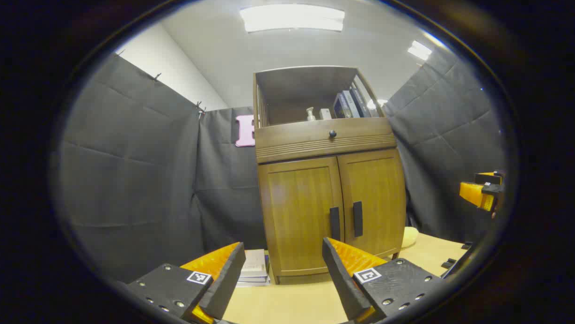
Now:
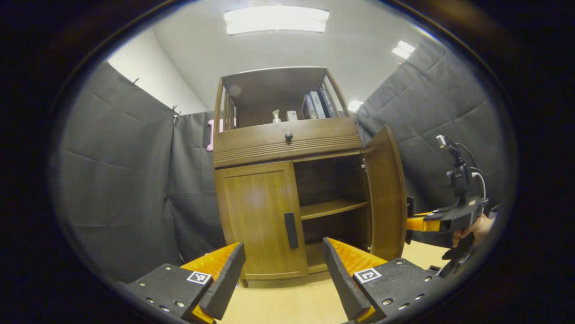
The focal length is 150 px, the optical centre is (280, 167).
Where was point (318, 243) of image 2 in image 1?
hidden
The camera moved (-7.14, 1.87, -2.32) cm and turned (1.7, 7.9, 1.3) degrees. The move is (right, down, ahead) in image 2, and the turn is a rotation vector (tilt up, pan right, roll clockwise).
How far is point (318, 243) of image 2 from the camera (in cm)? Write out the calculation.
Match in image 1: hidden, so can't triangulate
Estimated depth ≈ 81.2 cm
